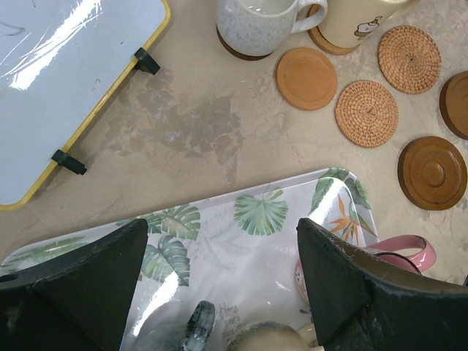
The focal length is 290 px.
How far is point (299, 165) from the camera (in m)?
0.386
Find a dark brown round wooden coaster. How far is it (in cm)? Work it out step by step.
Position in the image: (431, 164)
Opposite edges: (432, 136), (432, 209)
Size in pixels = 209 - 136 = 73 px
True size: about 10.7 cm
Depth = focal length * true size / size in pixels = 290 * 10.7 / 73 = 42.5 cm
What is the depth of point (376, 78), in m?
0.420
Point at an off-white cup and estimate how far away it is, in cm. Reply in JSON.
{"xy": [254, 27], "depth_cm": 30.9}
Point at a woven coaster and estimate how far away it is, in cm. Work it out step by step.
Position in the image: (410, 60)
Opposite edges: (409, 25), (409, 93)
Size in pixels = 93 - 25 = 68 px
True size: about 10.8 cm
Depth = focal length * true size / size in pixels = 290 * 10.8 / 68 = 46.1 cm
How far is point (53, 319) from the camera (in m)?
0.071
